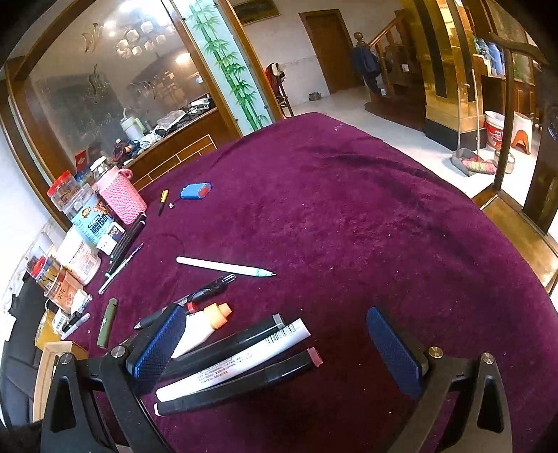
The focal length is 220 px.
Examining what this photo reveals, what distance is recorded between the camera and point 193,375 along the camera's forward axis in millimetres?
129

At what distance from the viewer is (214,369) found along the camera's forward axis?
12.9cm

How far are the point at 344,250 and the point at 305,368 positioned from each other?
10.6 cm

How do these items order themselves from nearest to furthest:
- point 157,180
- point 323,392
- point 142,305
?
point 323,392
point 142,305
point 157,180

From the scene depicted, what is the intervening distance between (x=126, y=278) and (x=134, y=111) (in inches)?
48.02

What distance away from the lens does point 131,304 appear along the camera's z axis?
23.5 centimetres

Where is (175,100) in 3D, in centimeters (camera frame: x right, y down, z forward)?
(-59.5, -74.9, 101.3)

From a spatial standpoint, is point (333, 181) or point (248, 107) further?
point (248, 107)

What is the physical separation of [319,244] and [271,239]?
5.6cm

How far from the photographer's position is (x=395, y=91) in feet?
7.58

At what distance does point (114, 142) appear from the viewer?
103.8 centimetres

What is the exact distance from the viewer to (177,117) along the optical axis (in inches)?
39.57

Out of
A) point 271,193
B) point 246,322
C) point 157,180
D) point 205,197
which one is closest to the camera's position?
point 246,322

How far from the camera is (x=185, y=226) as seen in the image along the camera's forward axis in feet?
1.07

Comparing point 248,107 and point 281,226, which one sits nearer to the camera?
point 281,226

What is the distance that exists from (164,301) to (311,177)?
0.25 metres

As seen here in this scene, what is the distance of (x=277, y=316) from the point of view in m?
0.15

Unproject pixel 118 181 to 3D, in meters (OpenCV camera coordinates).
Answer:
(-0.366, -0.111, 0.394)

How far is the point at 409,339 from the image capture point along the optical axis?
0.223 feet

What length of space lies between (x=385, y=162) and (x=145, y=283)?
1.185ft

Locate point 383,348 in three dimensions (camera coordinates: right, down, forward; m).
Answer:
(0.049, 0.055, 0.080)

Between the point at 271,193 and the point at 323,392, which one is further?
the point at 271,193
